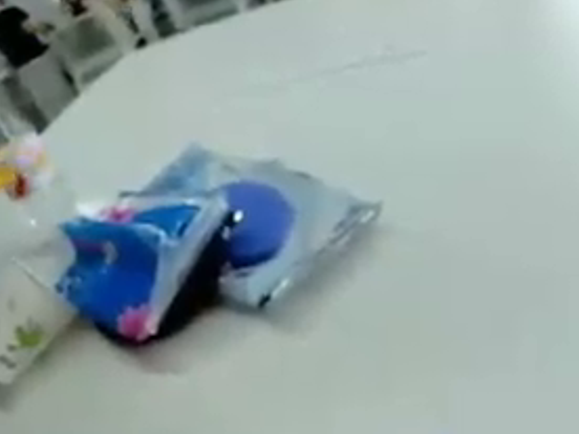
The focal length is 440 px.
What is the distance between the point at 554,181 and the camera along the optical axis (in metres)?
0.284

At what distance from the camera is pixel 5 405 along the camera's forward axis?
0.842 ft

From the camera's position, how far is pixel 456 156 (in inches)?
13.41

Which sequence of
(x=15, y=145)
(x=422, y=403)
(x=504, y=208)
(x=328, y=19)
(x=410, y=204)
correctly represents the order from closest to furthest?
(x=422, y=403) < (x=504, y=208) < (x=410, y=204) < (x=15, y=145) < (x=328, y=19)

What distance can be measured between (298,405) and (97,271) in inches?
7.23

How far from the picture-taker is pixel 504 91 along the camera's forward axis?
15.63 inches

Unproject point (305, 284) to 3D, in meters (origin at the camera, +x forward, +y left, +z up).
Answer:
(0.281, -0.011, -0.042)

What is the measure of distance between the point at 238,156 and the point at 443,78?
0.241 meters

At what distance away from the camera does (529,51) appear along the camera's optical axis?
452 mm

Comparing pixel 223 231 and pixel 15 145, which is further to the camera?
pixel 15 145

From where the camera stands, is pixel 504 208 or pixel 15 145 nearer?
pixel 504 208

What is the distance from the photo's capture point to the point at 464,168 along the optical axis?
1.063 ft

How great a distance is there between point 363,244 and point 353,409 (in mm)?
119

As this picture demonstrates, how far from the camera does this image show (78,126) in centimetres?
75.4

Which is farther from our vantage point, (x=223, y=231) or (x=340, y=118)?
(x=340, y=118)

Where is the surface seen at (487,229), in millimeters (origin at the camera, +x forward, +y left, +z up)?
(270, -131, -6)

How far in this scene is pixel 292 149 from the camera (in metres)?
0.423

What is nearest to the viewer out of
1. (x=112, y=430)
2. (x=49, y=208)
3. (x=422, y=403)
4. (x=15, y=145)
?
(x=422, y=403)

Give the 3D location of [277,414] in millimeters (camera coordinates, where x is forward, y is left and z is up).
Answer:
(213, 2, -100)

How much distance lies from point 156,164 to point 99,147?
0.182m

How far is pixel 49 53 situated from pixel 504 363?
11.673ft

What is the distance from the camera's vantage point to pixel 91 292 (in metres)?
0.295

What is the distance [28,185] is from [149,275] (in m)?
0.203
